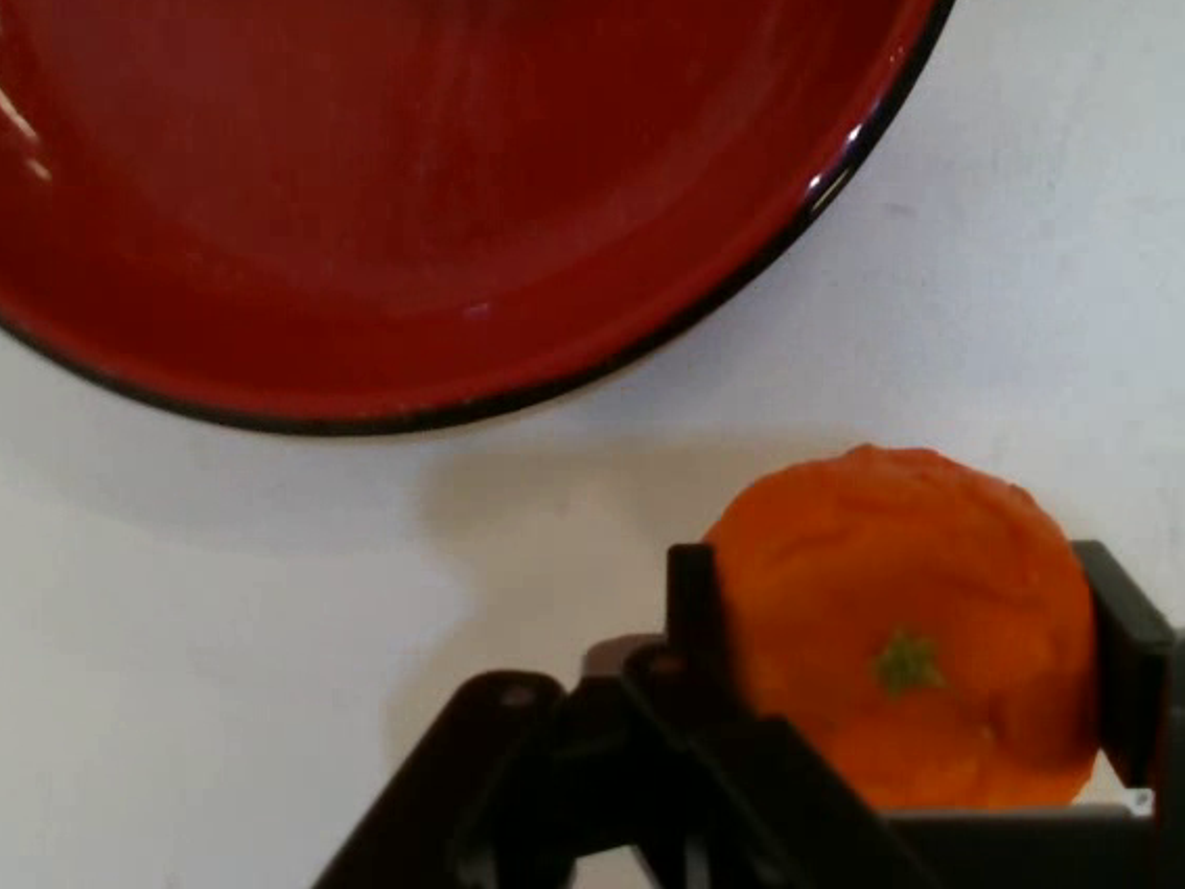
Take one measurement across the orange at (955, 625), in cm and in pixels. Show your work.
Real size ≈ 4.3 cm
Edges: (729, 642), (1092, 616)
Size in pixels = √((1092 - 729)² + (642 - 616)²) = 364 px
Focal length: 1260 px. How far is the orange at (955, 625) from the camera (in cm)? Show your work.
Distance from the camera = focal length · real size / size in pixels = 1260 · 4.3 / 364 = 14.9 cm
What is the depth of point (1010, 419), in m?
0.26
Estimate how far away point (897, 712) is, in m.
0.15
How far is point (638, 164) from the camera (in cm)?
27.1
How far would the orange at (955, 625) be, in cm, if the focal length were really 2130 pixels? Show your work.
Distance from the camera = focal length · real size / size in pixels = 2130 · 4.3 / 364 = 25.2 cm
